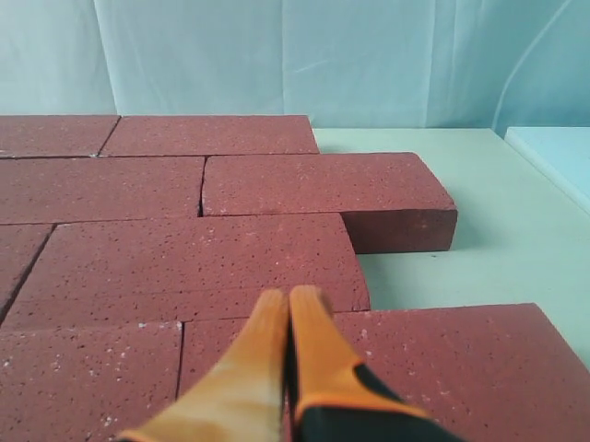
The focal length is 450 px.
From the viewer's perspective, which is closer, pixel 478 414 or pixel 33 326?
pixel 478 414

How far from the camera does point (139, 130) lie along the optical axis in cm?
53.8

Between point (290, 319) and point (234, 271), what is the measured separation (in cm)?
24.3

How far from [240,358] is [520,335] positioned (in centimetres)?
26.1

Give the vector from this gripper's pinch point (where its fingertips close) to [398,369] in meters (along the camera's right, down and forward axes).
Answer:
(0.061, 0.065, 0.143)

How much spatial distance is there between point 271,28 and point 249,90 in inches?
3.76

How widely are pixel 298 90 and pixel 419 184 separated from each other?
304mm

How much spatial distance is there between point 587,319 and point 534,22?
0.460 meters

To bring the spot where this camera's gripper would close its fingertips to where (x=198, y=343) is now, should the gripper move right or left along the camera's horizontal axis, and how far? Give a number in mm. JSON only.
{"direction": "left", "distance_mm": 57}

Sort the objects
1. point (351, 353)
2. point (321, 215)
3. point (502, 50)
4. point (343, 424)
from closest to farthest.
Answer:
point (343, 424) → point (351, 353) → point (321, 215) → point (502, 50)

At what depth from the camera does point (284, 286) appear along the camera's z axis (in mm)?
322

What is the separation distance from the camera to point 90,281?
32.0 cm

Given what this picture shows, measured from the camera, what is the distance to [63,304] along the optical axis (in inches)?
11.87

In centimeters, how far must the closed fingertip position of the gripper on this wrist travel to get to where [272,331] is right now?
2.9

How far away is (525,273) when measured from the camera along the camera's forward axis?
420 mm

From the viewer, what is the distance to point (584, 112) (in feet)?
2.371

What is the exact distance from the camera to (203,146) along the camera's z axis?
20.06 inches

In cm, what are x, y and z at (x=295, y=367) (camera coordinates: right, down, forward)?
(0.0, 3.4, 9.4)

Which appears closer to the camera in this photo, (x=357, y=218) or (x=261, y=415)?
(x=261, y=415)

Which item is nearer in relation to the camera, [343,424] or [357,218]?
[343,424]

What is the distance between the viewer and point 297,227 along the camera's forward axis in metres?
0.383

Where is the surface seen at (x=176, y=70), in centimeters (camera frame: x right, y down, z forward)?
(-17.2, -19.1, 66.7)

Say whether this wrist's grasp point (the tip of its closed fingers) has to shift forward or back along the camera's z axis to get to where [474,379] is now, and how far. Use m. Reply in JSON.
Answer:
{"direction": "forward", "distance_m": 0.138}

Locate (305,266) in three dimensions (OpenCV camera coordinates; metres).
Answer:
(0.009, 0.049, 0.341)

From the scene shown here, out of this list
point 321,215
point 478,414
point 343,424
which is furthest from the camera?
point 321,215

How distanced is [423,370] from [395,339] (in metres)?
0.025

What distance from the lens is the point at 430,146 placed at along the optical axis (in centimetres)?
65.3
